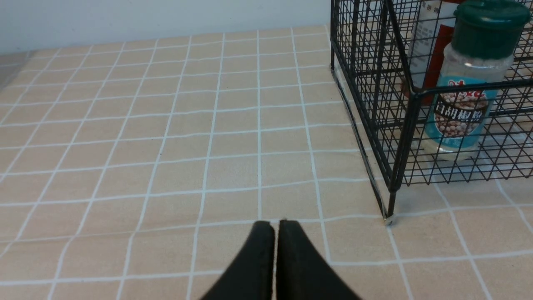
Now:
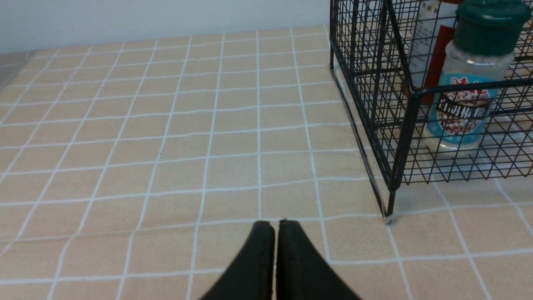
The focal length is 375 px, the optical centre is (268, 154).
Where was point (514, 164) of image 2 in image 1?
[516, 165]
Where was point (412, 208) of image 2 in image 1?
[412, 209]
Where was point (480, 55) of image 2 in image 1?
[478, 58]
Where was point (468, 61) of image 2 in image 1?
[466, 63]
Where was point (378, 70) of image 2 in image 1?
[379, 70]
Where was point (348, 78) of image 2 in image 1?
[348, 79]
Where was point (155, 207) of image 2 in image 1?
[154, 208]
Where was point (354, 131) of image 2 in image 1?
[355, 132]
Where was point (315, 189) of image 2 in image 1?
[315, 190]
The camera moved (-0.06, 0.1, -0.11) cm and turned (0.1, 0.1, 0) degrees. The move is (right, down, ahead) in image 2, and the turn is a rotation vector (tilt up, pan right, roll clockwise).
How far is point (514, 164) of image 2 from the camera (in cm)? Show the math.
Match in image 1: (516, 165)
Lens distortion: small
Without the rotation = (516, 165) rotated by (-0.1, -0.1, 0) degrees = (515, 166)
Shift in y = 166 − 164 = 2 px, too small to triangulate
Depth ≈ 31.0 cm
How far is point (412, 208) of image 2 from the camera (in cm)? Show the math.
Match in image 1: (412, 209)
Lens distortion: small
Without the rotation = (412, 209) rotated by (-0.1, -0.1, 0) degrees = (411, 210)
Shift in y = 210 − 208 = 2 px, too small to triangulate
Depth ≈ 29.2 cm
